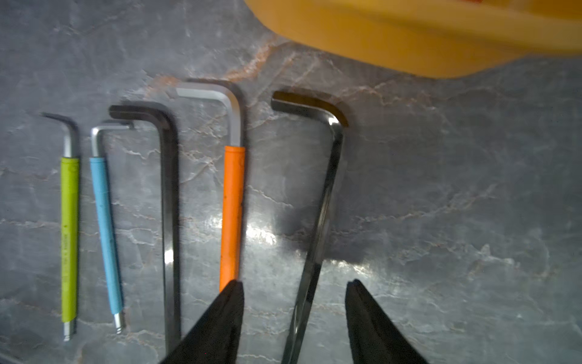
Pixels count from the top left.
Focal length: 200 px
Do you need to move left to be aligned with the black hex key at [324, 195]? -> No
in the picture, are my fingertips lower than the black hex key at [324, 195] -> Yes
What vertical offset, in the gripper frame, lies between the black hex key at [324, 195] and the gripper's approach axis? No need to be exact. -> Up 27 mm
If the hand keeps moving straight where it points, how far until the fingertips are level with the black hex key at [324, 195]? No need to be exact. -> Around 40 mm
